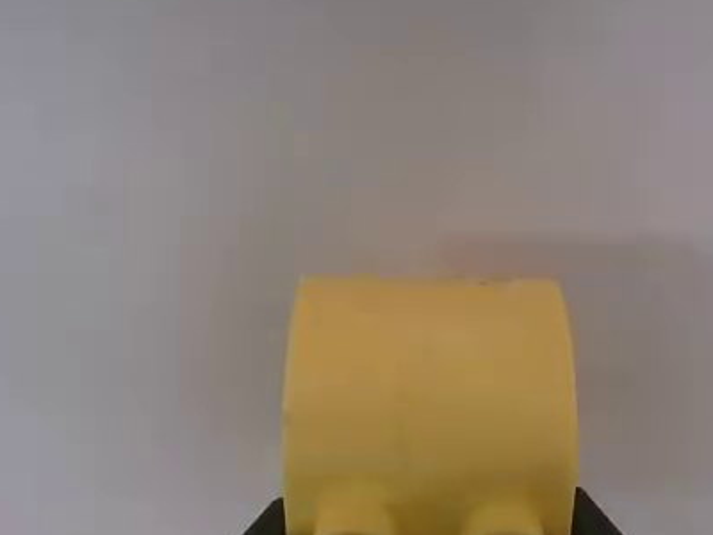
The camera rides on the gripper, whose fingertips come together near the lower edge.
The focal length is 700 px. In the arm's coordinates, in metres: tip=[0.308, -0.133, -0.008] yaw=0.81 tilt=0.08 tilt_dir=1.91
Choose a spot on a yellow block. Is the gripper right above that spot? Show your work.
Yellow block: at (430, 400)
Going straight down, the gripper lands at: (427, 532)
Gap right in the image ≈ 0.001 m
Gap up in the image ≈ 0.024 m
Image right, in the arm's axes = (cos(yaw), sin(yaw)) = (cos(0.81), sin(0.81)) = (0.689, 0.724)
Image up, in the arm's axes = (-sin(yaw), cos(yaw)) = (-0.724, 0.689)
Move = gap right × image right + gap up × image up = 0.001 × (0.689, 0.724) + 0.024 × (-0.724, 0.689) = (-0.017, 0.017) m
New position = tip + move = (0.308, -0.133) + (-0.017, 0.017) = (0.291, -0.116) m
Length of the move = √((-0.017)² + 0.017²) = 0.024 m
Lined up (within 0.02 m)? 0.024 ≥ 0.02, so no
